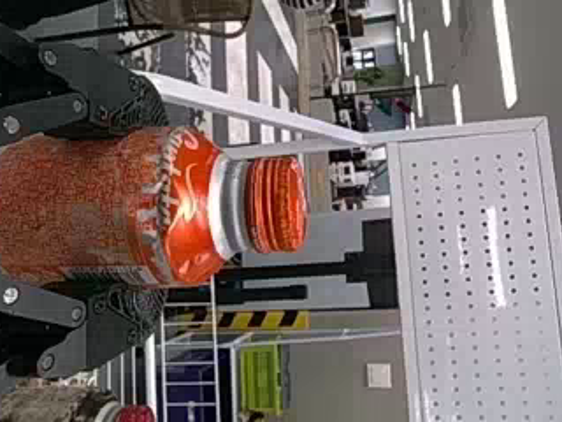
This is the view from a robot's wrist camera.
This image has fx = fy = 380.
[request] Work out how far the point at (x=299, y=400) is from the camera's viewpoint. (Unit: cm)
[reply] 209.2 centimeters
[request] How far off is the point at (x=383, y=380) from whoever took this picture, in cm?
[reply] 197.3 centimeters
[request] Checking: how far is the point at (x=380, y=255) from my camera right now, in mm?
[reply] 1341 millimeters
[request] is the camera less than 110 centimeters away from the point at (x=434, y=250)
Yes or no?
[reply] yes
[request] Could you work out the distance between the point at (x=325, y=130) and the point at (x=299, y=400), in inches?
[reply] 79.2 inches
